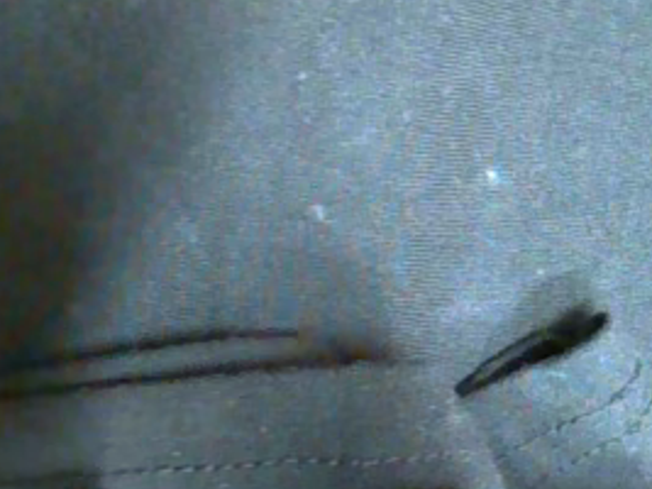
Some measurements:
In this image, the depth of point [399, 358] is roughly 13 centimeters.
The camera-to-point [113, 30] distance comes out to 11 centimeters.
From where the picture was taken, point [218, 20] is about 11 centimeters away.
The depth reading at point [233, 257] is 12 centimeters.
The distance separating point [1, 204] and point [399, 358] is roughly 6 centimeters.
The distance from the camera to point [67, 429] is 11 centimeters.
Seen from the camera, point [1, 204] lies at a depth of 10 centimeters.
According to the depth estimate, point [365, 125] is 12 centimeters from the camera.
